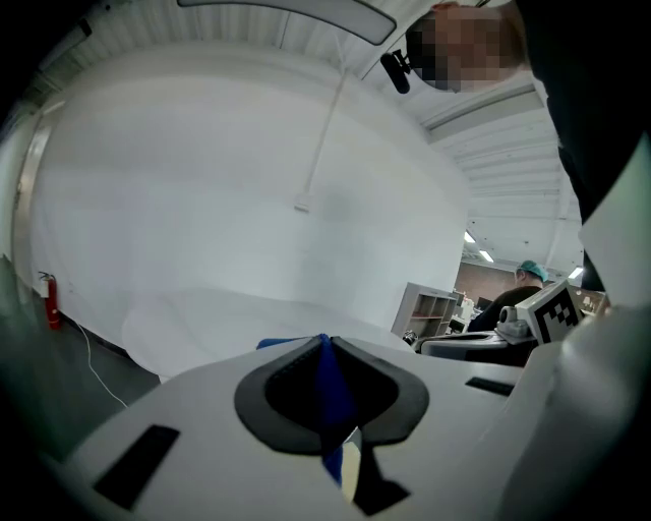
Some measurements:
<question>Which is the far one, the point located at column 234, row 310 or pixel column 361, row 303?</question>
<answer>pixel column 361, row 303</answer>
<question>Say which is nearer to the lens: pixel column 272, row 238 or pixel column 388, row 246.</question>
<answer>pixel column 272, row 238</answer>
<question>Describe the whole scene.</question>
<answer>A wide-angle camera looks out over a pale surface, with a dark gripper-like part and something blue in the foreground. Behind it is a large white wall, with a red fire extinguisher on the left and a shelf unit on the right. A person with a blurred face leans in at the upper right, and another person in a teal cap is farther back.</answer>
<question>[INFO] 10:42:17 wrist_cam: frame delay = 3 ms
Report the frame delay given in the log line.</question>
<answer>The frame delay is 3 ms.</answer>
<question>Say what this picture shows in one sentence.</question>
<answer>It shows a fisheye view of an indoor workspace with a white wall, a dark gripper-like part in front and two people on the right.</answer>
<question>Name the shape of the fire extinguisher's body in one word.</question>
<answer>Cylindrical</answer>
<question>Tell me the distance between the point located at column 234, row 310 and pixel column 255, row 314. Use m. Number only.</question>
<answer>0.101</answer>
